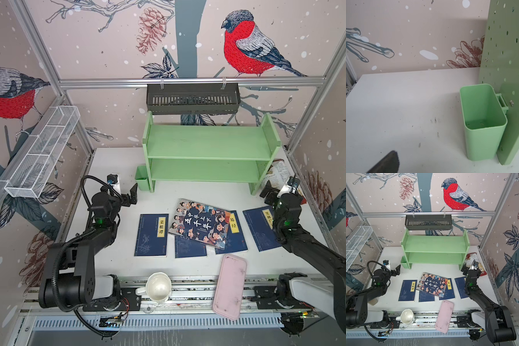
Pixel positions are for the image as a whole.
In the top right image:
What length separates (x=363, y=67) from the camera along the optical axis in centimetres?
50.4

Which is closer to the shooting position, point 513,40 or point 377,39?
point 513,40

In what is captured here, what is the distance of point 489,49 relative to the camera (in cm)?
24.7

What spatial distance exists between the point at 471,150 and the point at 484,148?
21 mm

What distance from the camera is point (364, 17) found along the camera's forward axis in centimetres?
41.7

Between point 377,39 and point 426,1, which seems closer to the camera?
point 426,1

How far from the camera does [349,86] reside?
50.9cm

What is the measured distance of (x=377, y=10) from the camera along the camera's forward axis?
15.95 inches

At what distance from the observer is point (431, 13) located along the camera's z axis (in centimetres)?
40.1

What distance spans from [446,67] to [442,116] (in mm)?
224

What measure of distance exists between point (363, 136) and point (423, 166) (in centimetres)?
14.5

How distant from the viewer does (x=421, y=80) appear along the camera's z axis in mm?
445

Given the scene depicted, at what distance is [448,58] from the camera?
0.48 metres

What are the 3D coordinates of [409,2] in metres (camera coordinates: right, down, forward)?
(-0.060, -0.225, 0.388)

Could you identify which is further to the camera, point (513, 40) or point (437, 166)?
point (437, 166)

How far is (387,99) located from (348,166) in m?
0.16

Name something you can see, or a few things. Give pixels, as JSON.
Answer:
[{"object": "small green plastic bin", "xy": [484, 121]}]

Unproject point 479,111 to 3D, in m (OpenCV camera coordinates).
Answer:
(0.101, 0.051, 0.265)
